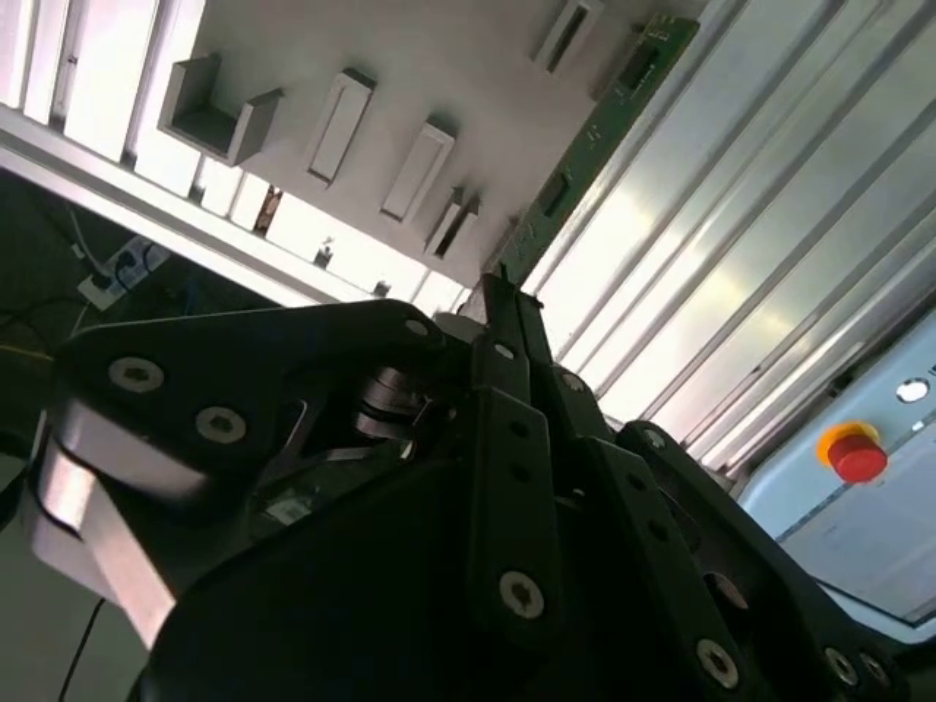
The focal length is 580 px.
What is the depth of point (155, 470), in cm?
6.9
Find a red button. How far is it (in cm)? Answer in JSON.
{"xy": [856, 457], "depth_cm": 34.3}
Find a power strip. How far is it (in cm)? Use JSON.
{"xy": [103, 299], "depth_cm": 128.4}
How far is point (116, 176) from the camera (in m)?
0.329
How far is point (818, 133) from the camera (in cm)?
30.0
